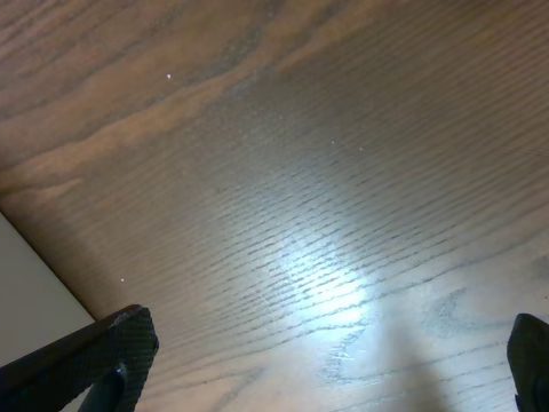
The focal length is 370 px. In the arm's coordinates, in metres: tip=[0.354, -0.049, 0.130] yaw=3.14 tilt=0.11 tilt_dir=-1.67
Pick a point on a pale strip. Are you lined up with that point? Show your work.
Pale strip: pixel (9, 299)
Spot straight below the gripper: (325, 187)
Gap right in the picture ≈ -0.189 m
Gap up in the picture ≈ -0.060 m
Picture right, in the arm's axes = (cos(yaw), sin(yaw)) = (cos(3.14), sin(3.14)) = (-1.000, 0.002)
Picture up, in the arm's axes = (-sin(yaw), cos(yaw)) = (-0.002, -1.000)
Move = gap right * picture right + gap up * picture up = -0.189 * (-1.000, 0.002) + (-0.060) * (-0.002, -1.000) = (0.189, 0.060) m
New position = tip + move = (0.354, -0.049) + (0.189, 0.060) = (0.543, 0.011) m
Distance to move = sqrt(0.189^2 + 0.060^2) = 0.198 m
Lined up (within 0.02 m)? 0.198 >= 0.02, so no
